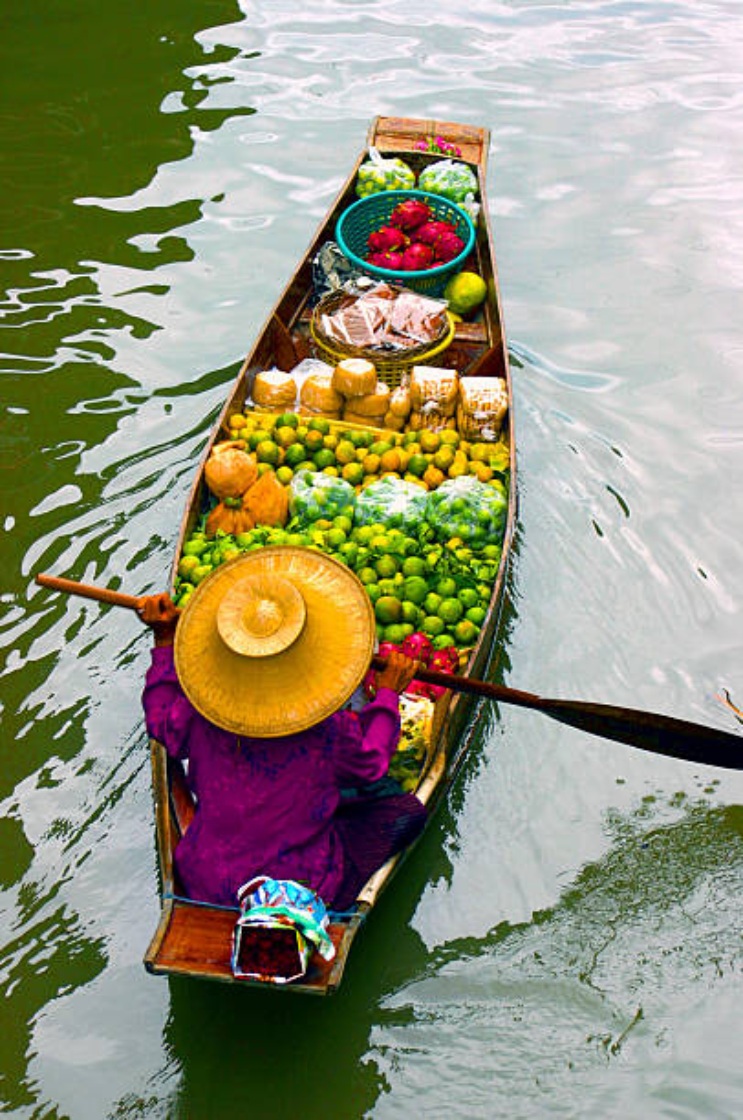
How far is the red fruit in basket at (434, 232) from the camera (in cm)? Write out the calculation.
Opposite edges: (415, 239), (451, 225)
True size ≈ 24.9 cm
Size in the image = √((451 − 415)² + (239 − 225)²) = 39 px
Focal length ≈ 950 px
Distance = focal length × true size ÷ size in the image = 950 × 24.9 ÷ 39 = 606.5 cm
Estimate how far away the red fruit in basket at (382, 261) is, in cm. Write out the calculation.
Opposite edges: (366, 259), (401, 262)
True size ≈ 22.9 cm
Size in the image = √((401 − 366)² + (262 − 259)²) = 35 px
Distance = focal length × true size ÷ size in the image = 950 × 22.9 ÷ 35 = 621.6 cm
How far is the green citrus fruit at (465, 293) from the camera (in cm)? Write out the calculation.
Opposite edges: (465, 271), (465, 316)
True size ≈ 29.0 cm
Size in the image = 316 − 271 = 45 px
Distance = focal length × true size ÷ size in the image = 950 × 29.0 ÷ 45 = 612.2 cm
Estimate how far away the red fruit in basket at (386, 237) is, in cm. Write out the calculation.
Opposite edges: (368, 240), (406, 240)
True size ≈ 25.0 cm
Size in the image = 406 − 368 = 38 px
Distance = focal length × true size ÷ size in the image = 950 × 25.0 ÷ 38 = 625.0 cm
